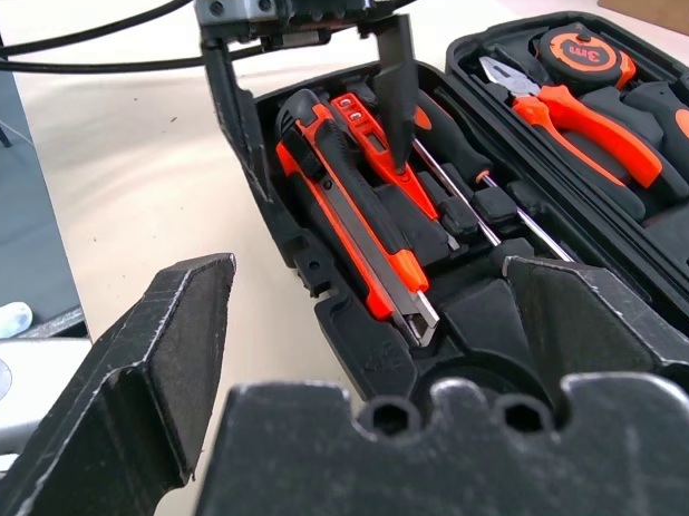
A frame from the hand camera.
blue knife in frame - NO
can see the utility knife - YES
